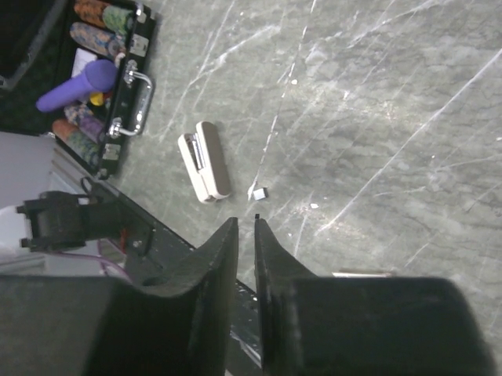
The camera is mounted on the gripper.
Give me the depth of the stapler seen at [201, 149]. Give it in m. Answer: About 0.401m from the camera.
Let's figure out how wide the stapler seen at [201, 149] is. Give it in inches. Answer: 2.1in wide.
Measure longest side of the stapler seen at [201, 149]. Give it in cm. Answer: About 9.5cm.
